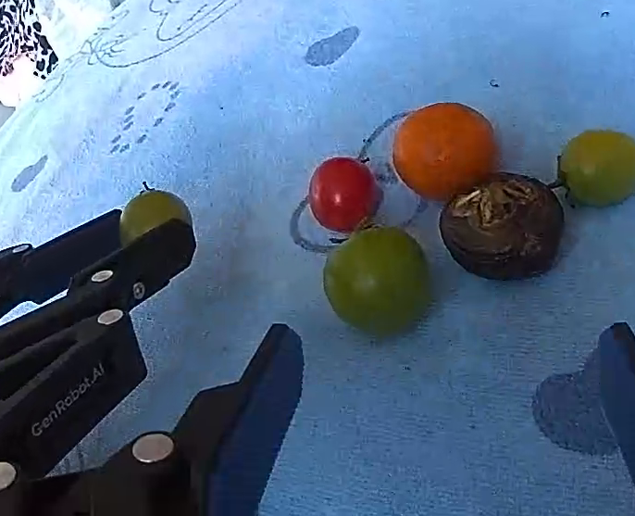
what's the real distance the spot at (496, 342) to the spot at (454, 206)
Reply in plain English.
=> Just about 4.8 cm.
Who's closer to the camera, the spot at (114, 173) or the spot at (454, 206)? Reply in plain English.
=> The nearer one is the spot at (454, 206).
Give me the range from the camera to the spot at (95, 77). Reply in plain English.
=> It's roughly 43.0 cm from the lens.
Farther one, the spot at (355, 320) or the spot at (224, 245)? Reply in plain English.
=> The farther one is the spot at (224, 245).
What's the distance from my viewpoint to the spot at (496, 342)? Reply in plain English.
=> Approximately 17.1 cm.
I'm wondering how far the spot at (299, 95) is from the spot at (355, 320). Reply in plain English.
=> Around 16.2 cm.
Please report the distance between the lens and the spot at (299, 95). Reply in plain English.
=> About 30.0 cm from the camera.
